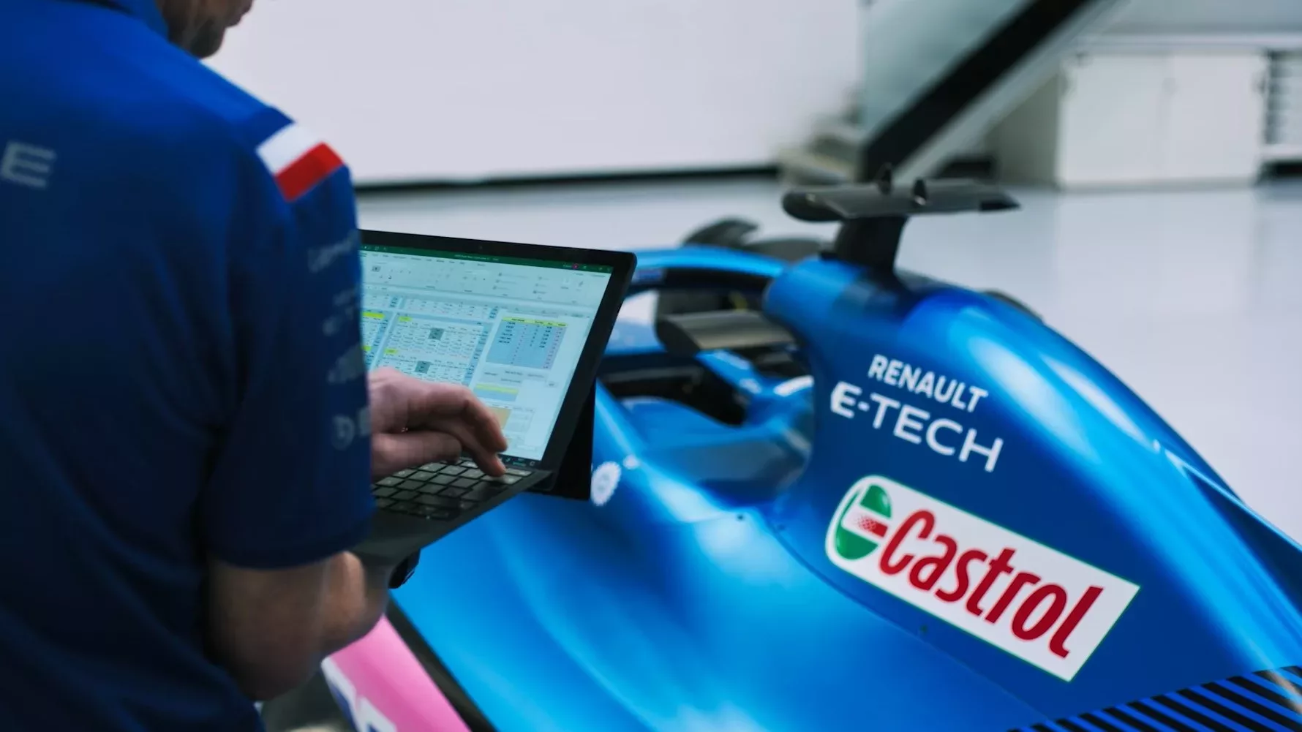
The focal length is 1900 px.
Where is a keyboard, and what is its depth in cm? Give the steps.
Position in the image: (442, 488)
Opposite edges: (371, 493), (532, 473)
Apparent size = √((532 - 371)² + (493 - 473)²) = 162 px
Physical size ≈ 15.8 cm
Depth = focal length × physical size / apparent size = 1900 × 15.8 / 162 = 185.3 cm
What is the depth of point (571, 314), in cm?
199.6
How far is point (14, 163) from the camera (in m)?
1.50
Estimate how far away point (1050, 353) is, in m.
2.40
